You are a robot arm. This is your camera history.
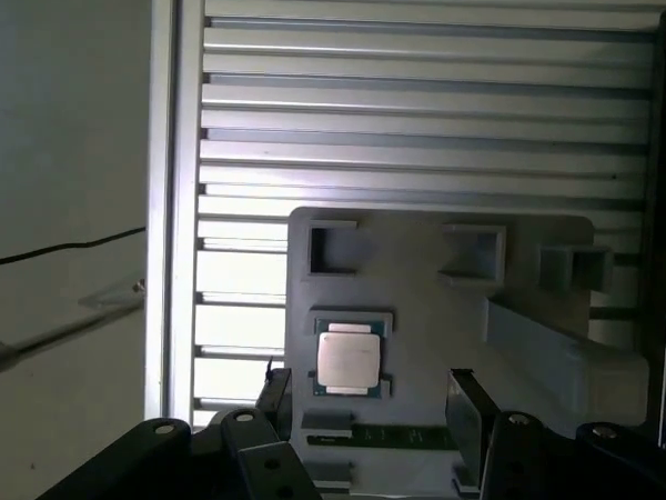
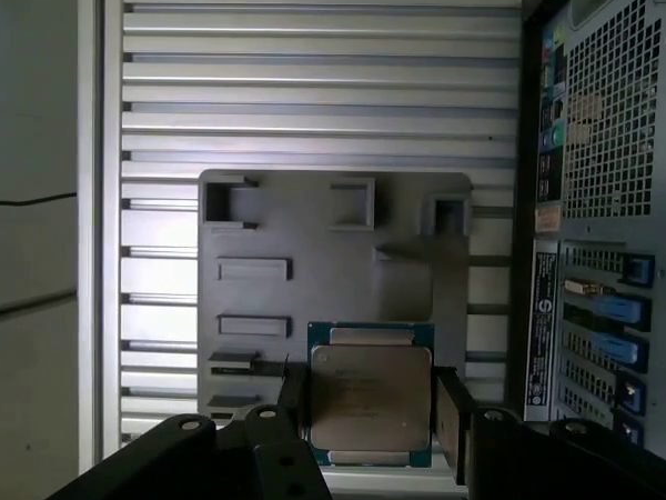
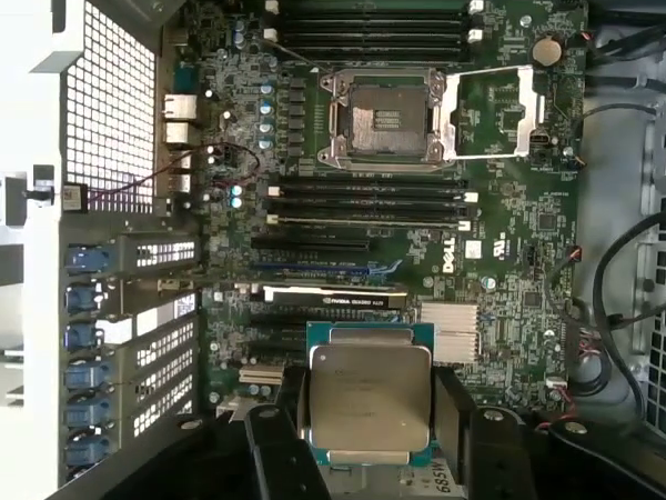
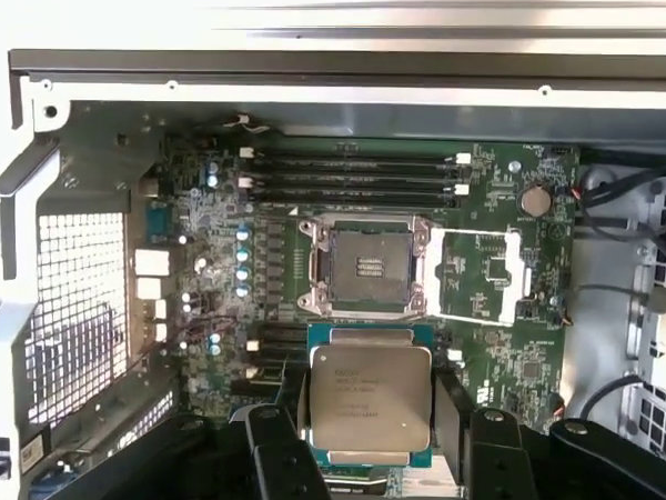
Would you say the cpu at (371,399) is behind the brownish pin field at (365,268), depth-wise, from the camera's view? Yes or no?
No.
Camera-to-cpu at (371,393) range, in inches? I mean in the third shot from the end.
6.1 inches.
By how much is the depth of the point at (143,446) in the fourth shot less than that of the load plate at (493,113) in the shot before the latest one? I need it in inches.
9.1 inches.
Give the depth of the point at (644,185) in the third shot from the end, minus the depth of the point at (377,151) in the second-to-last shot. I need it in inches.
-4.7 inches.
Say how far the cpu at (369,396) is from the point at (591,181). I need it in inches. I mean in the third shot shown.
11.1 inches.
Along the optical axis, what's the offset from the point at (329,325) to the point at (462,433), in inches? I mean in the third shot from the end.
-1.5 inches.
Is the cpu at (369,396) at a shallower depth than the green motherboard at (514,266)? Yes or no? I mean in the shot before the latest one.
Yes.
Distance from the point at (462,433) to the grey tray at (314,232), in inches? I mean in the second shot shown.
9.7 inches.
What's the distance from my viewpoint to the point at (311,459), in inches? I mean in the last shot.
3.5 inches.
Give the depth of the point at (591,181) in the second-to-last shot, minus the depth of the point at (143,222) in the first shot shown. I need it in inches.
-32.6 inches.
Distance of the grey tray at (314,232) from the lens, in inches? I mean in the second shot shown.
13.9 inches.
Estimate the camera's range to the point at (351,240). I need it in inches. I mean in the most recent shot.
12.4 inches.
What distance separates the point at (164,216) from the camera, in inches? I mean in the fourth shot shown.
12.6 inches.
